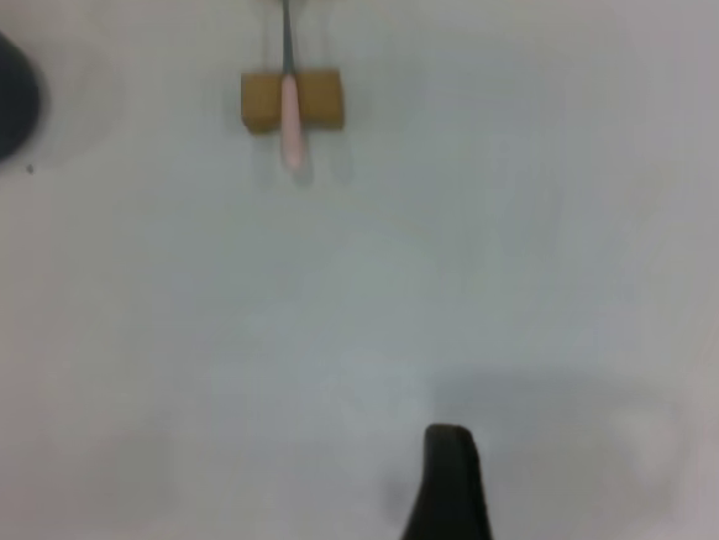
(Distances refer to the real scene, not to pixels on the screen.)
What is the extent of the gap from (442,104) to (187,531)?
0.998ft

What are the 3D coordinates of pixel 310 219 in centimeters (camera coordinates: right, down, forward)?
(-3.1, -3.2, 47.2)

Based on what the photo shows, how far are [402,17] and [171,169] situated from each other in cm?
18.2

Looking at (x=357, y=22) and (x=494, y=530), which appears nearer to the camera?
(x=494, y=530)

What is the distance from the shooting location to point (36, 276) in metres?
0.47

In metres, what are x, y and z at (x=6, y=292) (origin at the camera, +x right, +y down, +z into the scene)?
(-0.220, 0.014, 0.469)

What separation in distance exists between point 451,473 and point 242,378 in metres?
0.36

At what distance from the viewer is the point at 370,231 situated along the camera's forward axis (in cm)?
46.8

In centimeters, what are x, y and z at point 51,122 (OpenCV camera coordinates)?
(-20.1, -9.6, 49.1)

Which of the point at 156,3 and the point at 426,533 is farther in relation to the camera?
the point at 156,3

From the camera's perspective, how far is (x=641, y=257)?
0.46 m

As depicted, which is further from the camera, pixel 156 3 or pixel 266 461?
pixel 156 3

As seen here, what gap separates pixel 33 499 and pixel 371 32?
1.174ft

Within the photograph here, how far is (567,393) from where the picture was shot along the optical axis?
0.44m

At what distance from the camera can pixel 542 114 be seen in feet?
1.58

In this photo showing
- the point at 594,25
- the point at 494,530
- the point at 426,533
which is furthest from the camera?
the point at 594,25

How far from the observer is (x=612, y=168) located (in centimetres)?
47.1

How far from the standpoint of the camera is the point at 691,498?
430 mm

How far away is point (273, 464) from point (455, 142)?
228 mm

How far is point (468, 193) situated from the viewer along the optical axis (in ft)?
1.55

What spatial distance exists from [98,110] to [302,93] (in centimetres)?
14.0

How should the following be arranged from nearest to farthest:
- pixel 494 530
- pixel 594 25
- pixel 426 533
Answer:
pixel 426 533 < pixel 494 530 < pixel 594 25

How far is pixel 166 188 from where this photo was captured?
479mm
